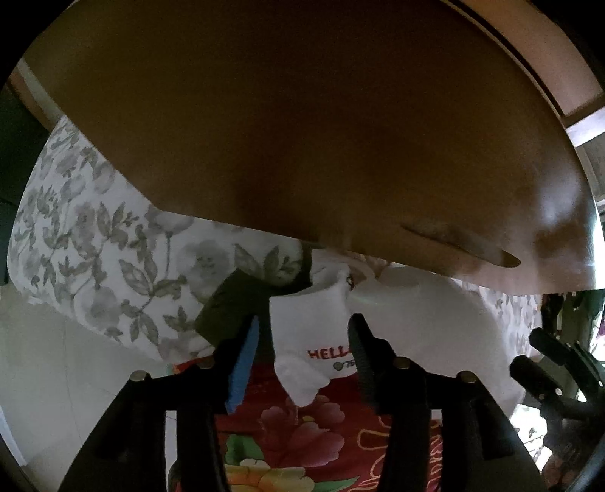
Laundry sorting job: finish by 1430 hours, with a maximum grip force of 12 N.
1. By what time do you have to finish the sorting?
By 1430 hours.
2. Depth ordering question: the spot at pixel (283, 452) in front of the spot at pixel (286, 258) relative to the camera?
yes
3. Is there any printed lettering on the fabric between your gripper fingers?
Yes, there is red lettering on the fabric there.
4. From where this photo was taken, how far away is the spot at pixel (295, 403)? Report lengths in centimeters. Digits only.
14.9
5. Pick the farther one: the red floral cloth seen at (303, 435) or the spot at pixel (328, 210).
red floral cloth seen at (303, 435)
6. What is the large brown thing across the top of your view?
It is a smooth, wood-like panel with an elongated slot near its lower right edge.
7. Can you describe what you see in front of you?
A brown panel with a slot in it fills the upper part of my view. Below it are a pale floral fabric, a dark cloth, some white fabric and a red floral item. My black gripper fingers reach in from the bottom, and a pale floor shows at the lower left.
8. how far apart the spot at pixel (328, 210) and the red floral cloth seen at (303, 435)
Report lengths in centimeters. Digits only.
14.6
